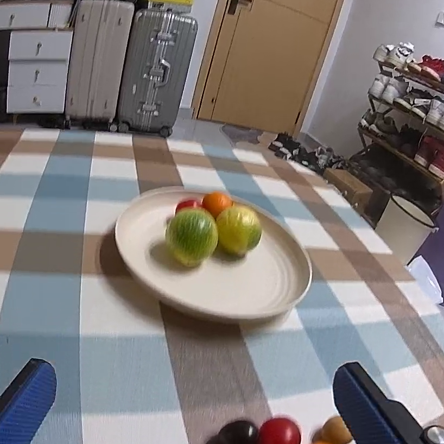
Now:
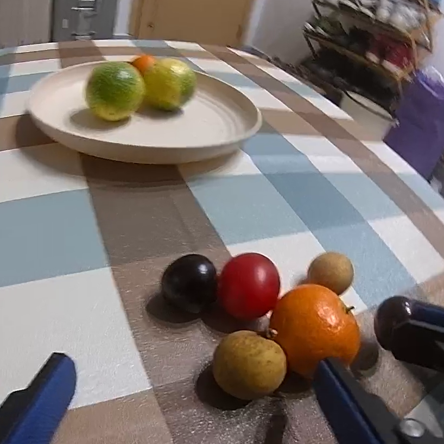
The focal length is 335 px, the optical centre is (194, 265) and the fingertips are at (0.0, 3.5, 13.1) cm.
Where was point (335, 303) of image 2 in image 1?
out of view
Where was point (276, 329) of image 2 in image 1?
out of view
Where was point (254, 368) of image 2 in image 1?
out of view
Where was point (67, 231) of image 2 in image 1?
[149, 374]
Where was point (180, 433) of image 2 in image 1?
out of view
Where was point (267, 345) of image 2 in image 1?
out of view
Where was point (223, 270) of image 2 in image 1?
[262, 426]
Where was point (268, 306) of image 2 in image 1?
out of view
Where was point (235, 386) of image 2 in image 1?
out of view
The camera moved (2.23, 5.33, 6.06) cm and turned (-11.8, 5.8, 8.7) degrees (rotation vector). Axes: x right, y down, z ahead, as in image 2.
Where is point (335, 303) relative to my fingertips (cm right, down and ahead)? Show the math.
Same point in image 1: out of view, so can't triangulate
Estimated depth ≈ 12.7 cm
Right of the camera ≈ 5.7 cm
Down from the camera ≈ 1.5 cm
Offset = (right, down, depth) - fingertips = (5.7, 1.5, 12.7) - (0.0, 3.5, 13.1) = (5.7, -2.0, -0.4) cm
Between the fingers? no
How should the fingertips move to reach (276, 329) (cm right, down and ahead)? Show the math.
Same point in image 1: out of view, so can't triangulate
Estimated depth ≈ 12.7 cm
Right of the camera = (x - centre x) * depth / focal length = (276 - 194) * 12.7 / 335 = 3.1 cm
Down from the camera = (y - centre y) * depth / focal length = (329 - 265) * 12.7 / 335 = 2.4 cm
Offset = (right, down, depth) - fingertips = (3.1, 2.4, 12.7) - (0.0, 3.5, 13.1) = (3.1, -1.1, -0.4) cm
Between the fingers? maybe
